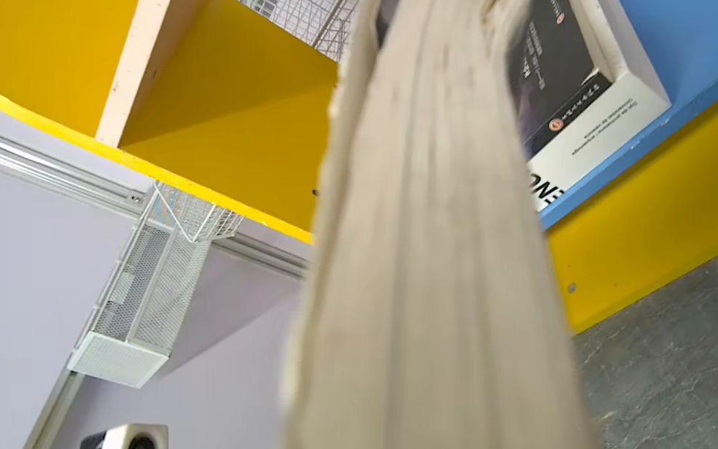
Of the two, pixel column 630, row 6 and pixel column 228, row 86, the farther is pixel column 228, row 86.
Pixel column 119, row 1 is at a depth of 15.0 inches.
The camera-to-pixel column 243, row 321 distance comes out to 38.4 inches.
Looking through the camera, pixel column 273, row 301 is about 40.4 inches away.
